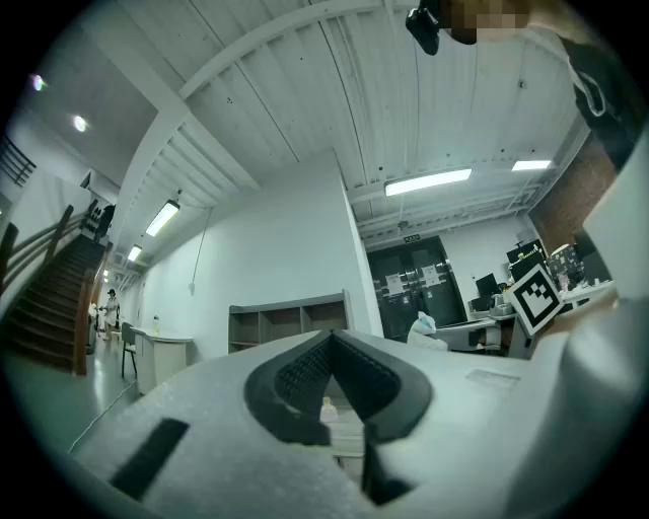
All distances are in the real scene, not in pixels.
Based on this photo, what's the distance between point (219, 258) and point (349, 248)? -> 1.36 meters
From this vantage point, how far off is point (353, 315)? -> 0.83 meters
Next: point (211, 283) or point (349, 248), which is closer to the camera? -> point (349, 248)
Less than 0.8 meters between the lens and point (200, 183)? -> no
Report the depth value at point (383, 309). -> 3.07 meters
Estimate the distance from the camera to point (314, 212). -> 1.21 meters
How far is point (219, 258) from where the picture was taken? -> 1.43 meters
For the log: distance between point (314, 212) and point (211, 283)? -> 1.27 meters
